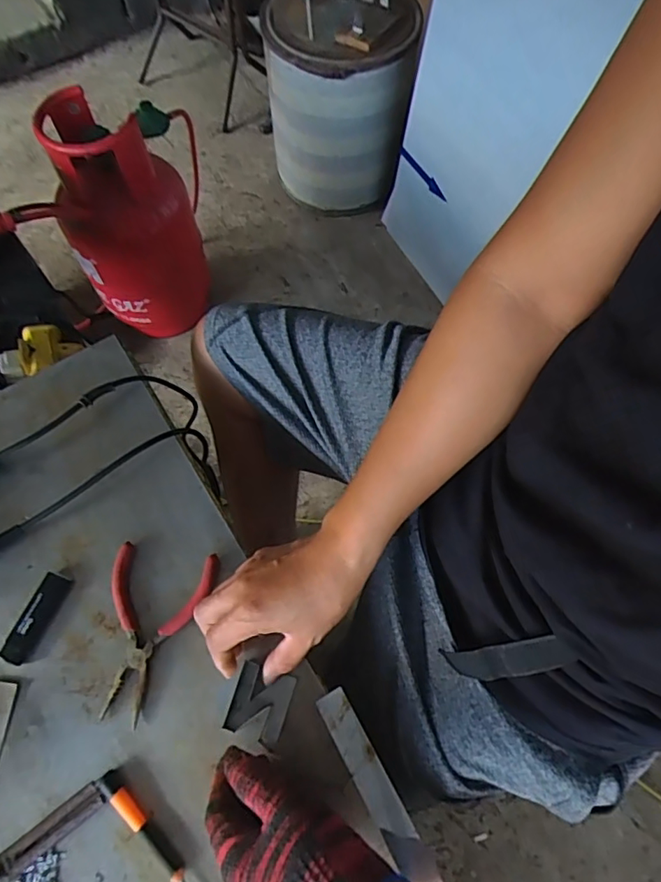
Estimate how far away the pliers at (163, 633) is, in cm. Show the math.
Edges: (128, 541), (102, 720)
True span parallel to the image plane: about 15.9 cm
Apparent span = sqrt((128 - 102)^2 + (720 - 541)^2) = 181 px
Focal length: about 530 px
Distance from the camera = focal length * true span / apparent span = 530 * 15.9 / 181 = 46.6 cm
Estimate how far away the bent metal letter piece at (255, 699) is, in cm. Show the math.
Edges: (291, 674), (266, 749)
True span parallel to the image plane: about 6.6 cm
Apparent span = sqrt((291 - 266)^2 + (749 - 674)^2) = 79 px
Distance from the camera = focal length * true span / apparent span = 530 * 6.6 / 79 = 44.3 cm
